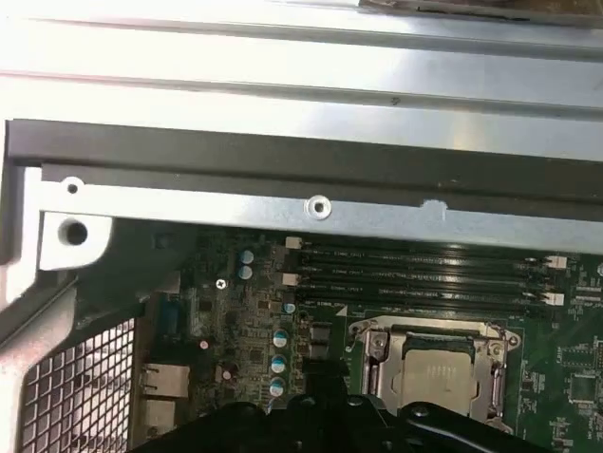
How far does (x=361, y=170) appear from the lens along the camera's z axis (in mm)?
76

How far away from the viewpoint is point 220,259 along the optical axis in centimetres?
22.9

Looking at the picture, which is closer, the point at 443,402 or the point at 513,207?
the point at 513,207

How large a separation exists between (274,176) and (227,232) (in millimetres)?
158

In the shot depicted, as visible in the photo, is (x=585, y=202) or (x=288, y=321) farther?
(x=288, y=321)

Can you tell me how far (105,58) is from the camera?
0.241 metres

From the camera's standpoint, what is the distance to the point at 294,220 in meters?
0.077

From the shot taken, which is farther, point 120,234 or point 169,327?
point 169,327

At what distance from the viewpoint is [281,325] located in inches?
8.97

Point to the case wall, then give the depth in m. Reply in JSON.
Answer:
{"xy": [284, 160], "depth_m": 0.076}

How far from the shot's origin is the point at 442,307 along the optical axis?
0.226 metres

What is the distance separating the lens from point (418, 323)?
0.225 m

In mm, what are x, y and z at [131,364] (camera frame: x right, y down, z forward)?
(-87, 71, 191)

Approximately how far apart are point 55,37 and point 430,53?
0.811ft

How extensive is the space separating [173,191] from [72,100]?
8.85 inches

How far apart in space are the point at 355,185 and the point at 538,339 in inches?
8.49

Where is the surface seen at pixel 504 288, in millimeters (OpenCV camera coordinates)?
(123, 37, 225)

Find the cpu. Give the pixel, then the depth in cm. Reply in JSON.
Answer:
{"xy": [437, 364], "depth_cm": 21.9}

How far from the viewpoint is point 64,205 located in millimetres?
78
